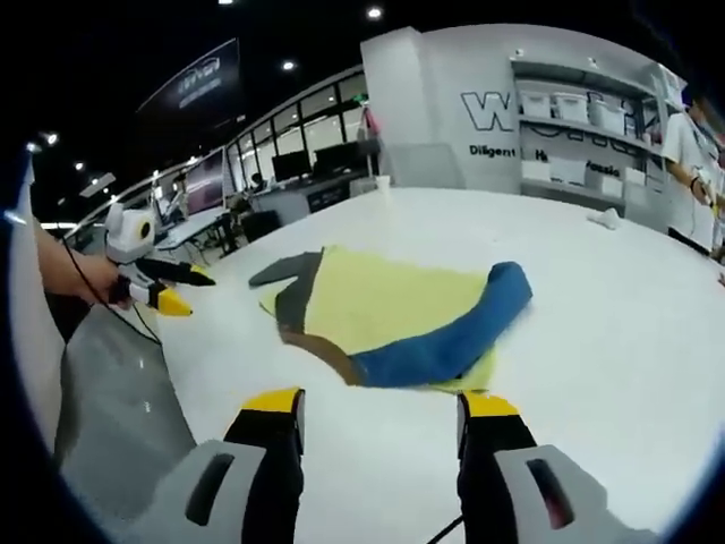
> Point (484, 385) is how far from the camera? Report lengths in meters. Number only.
0.196
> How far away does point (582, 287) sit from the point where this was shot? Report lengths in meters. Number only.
0.290
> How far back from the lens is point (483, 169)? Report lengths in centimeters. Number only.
223.0
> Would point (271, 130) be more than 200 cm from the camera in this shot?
yep
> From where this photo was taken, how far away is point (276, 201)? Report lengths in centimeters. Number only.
239.1
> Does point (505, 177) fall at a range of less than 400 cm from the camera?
yep
